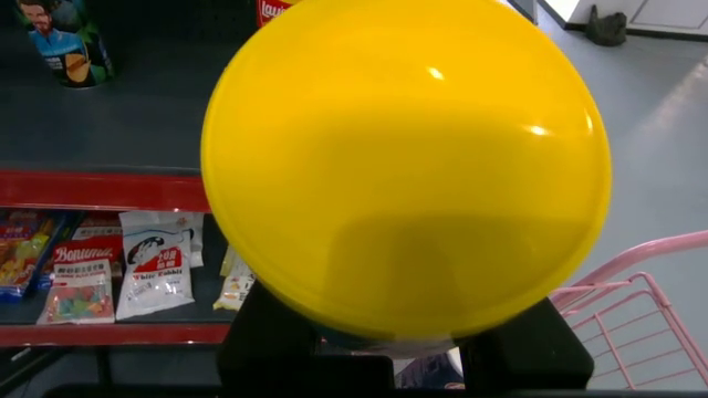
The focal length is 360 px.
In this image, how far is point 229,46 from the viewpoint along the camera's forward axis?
553mm

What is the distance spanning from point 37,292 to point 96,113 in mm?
476

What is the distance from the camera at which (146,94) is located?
0.45 m

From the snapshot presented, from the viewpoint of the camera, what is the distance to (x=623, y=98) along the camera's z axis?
2.35 meters

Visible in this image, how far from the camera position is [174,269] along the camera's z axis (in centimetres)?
70.4

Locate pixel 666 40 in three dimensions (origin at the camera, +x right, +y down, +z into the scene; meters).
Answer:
(2.613, -1.357, 2.984)

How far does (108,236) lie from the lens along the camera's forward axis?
2.402ft

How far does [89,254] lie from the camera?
697 millimetres

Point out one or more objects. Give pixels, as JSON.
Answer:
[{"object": "pink cart", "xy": [653, 299]}, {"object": "yellow-lid can", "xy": [404, 166]}]

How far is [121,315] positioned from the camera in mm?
672

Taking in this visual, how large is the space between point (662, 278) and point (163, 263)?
1.75 metres

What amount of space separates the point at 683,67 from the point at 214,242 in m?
3.60

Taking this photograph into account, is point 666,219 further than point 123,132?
Yes

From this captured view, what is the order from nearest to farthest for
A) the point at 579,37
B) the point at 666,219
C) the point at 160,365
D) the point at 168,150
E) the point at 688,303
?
the point at 168,150, the point at 160,365, the point at 688,303, the point at 666,219, the point at 579,37

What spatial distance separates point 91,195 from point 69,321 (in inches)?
17.39

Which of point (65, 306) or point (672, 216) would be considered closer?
point (65, 306)

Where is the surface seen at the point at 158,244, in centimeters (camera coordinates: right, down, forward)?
(-37.6, 8.1, 72.1)

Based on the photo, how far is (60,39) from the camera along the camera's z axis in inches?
15.76
